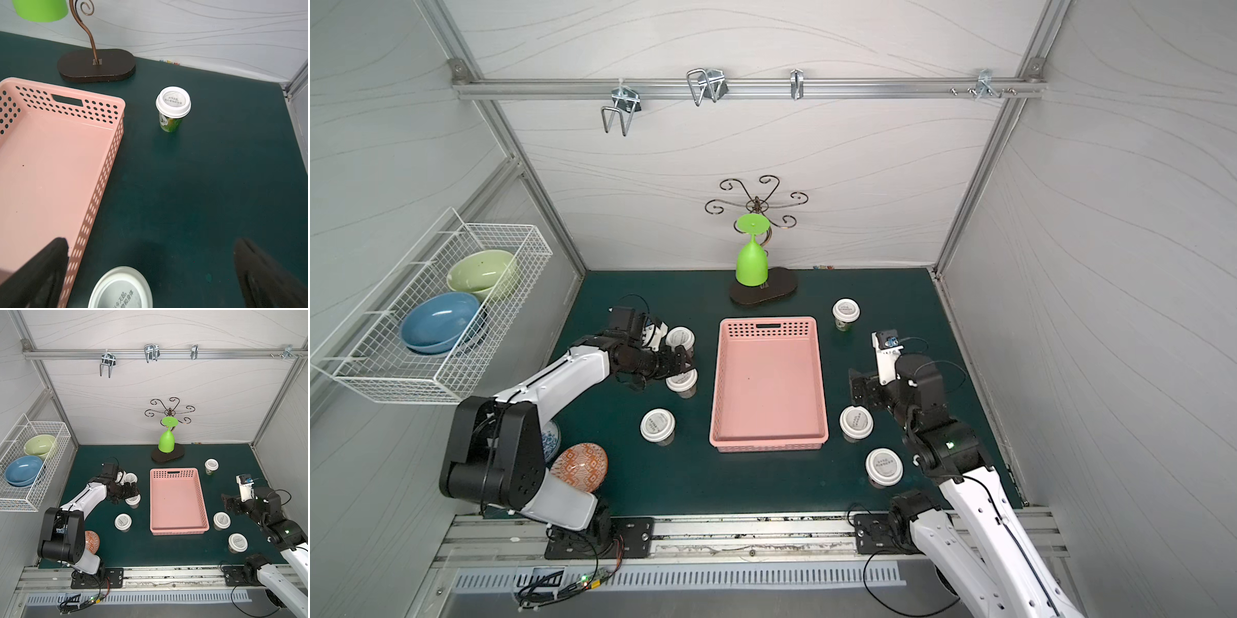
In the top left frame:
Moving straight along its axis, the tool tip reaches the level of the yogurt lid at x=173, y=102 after 29.9 centimetres.
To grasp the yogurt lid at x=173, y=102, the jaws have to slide right.
